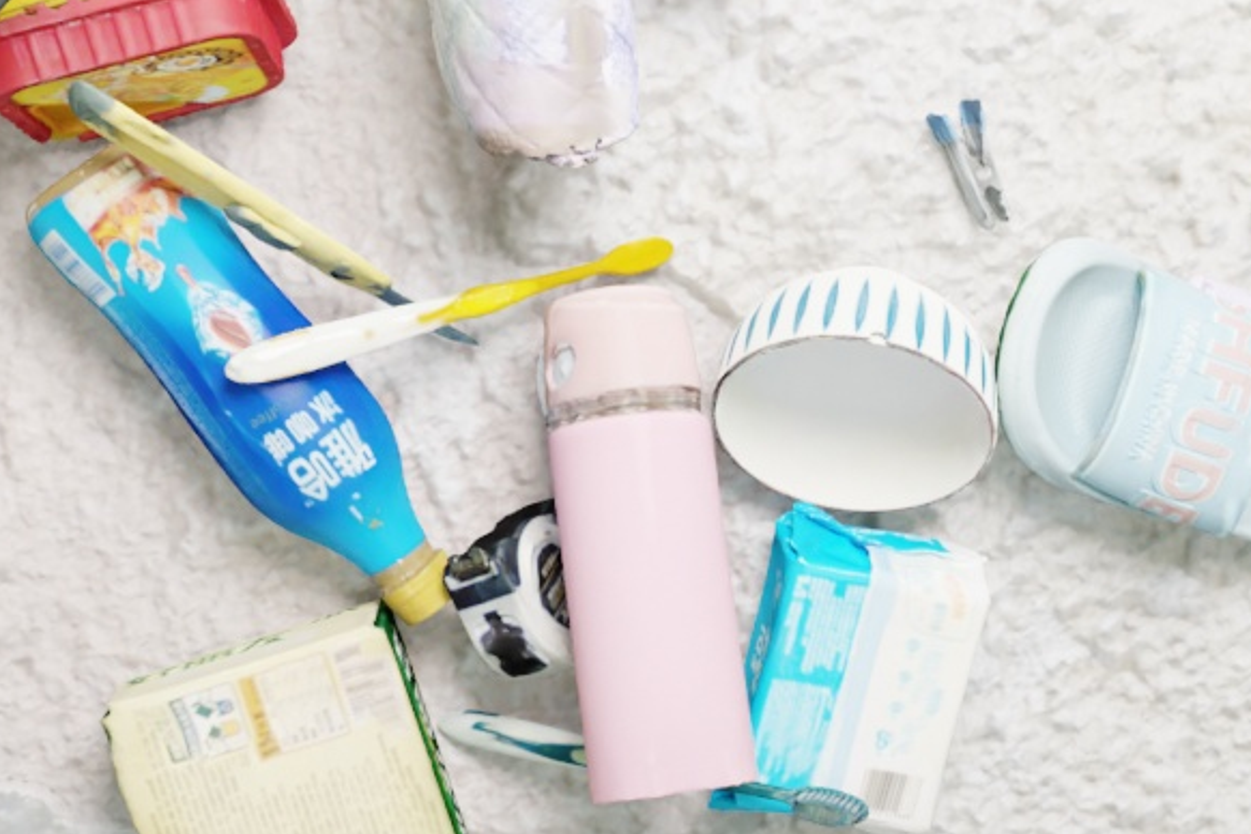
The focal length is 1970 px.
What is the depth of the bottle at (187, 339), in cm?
77.8
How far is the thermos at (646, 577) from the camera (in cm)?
78.3
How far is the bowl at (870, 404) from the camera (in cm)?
81.3
